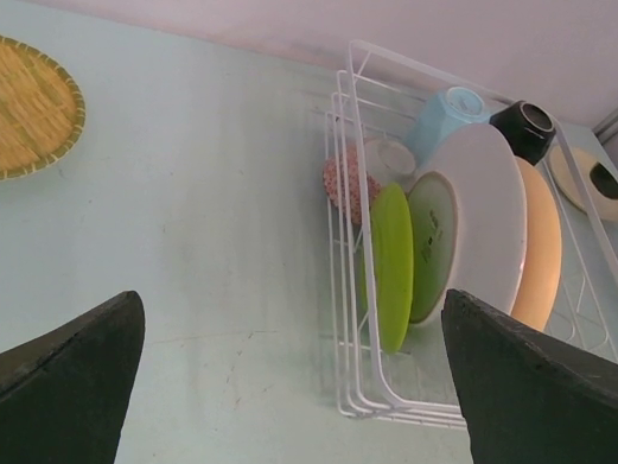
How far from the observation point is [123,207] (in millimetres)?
464

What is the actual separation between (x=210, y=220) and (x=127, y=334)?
368mm

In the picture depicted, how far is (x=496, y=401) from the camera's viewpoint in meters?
0.11

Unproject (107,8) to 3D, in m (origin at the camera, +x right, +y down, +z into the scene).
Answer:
(-0.234, -0.258, 0.585)

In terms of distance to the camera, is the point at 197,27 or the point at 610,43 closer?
the point at 197,27

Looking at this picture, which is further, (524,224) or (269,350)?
(269,350)

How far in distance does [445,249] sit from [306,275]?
0.523ft

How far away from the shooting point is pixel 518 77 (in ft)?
2.68

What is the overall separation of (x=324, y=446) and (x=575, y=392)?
1.227 ft

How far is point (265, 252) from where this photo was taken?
501 mm

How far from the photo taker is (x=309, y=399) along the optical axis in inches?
17.15

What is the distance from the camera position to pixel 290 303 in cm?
48.1

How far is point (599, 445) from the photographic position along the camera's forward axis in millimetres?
72

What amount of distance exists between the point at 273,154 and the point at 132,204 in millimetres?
178

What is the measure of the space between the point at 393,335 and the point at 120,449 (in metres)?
0.22

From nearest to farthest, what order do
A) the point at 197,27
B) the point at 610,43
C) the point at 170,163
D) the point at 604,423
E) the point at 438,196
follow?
the point at 604,423, the point at 438,196, the point at 170,163, the point at 197,27, the point at 610,43

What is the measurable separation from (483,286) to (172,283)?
0.26m

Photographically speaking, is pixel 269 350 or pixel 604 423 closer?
pixel 604 423

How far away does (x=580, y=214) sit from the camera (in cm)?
78.1

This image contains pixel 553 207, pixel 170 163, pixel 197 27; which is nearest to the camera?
pixel 553 207

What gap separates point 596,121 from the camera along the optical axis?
0.96 metres

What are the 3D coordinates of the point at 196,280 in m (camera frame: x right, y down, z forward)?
(-0.101, 0.044, 0.454)

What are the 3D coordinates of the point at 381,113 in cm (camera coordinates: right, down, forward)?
(9.9, -16.4, 71.0)
